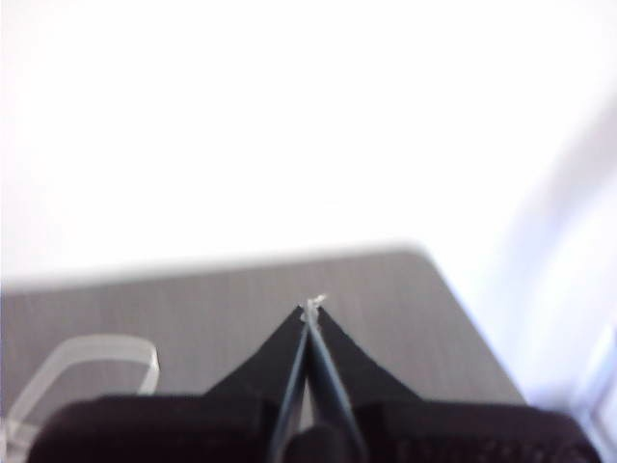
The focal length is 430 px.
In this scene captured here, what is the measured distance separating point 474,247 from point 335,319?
0.38 m

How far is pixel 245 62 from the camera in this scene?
0.66 metres

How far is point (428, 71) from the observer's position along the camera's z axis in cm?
70.8

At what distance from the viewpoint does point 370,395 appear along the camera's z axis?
0.263 ft

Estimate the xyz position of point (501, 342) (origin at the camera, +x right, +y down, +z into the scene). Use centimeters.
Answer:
(47.8, 29.1, 112.5)

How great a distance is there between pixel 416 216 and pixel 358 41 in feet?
1.18

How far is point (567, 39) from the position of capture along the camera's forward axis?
2.340 ft

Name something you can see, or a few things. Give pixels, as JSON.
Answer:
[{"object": "pale looped cable", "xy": [82, 370]}]

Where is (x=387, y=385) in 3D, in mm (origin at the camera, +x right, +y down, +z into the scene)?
(14, 31, 86)

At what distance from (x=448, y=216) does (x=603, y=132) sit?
1.049ft

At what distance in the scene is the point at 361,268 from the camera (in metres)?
0.86

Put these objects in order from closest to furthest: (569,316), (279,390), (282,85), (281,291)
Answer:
(279,390) < (282,85) < (281,291) < (569,316)

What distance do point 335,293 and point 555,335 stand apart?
0.69 m

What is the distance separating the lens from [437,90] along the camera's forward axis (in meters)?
0.73

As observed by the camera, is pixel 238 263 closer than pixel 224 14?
No

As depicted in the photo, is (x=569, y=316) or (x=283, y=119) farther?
(x=569, y=316)

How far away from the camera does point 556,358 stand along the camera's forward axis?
119.0 centimetres

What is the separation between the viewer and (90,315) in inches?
29.16
